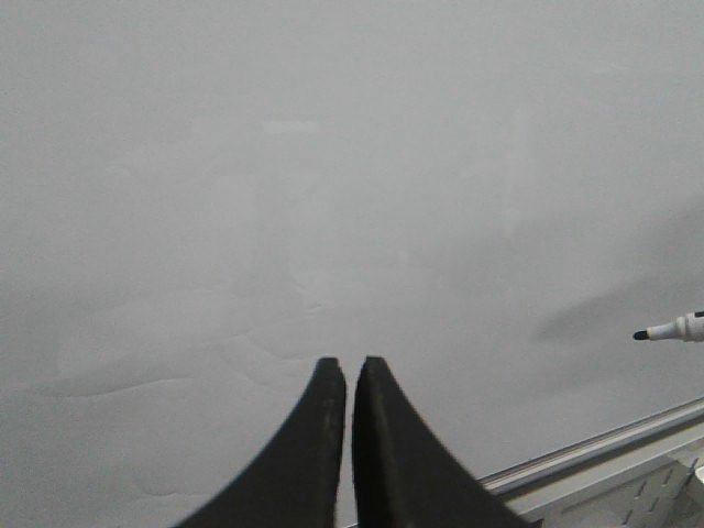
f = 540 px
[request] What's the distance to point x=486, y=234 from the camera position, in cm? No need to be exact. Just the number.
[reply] 27
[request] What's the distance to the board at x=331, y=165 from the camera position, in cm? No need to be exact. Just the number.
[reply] 22
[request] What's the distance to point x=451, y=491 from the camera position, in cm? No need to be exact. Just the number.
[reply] 7
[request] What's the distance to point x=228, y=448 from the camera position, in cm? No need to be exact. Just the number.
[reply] 26
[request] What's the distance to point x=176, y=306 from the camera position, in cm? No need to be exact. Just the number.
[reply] 22
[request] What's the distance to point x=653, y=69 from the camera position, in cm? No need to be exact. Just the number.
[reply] 27
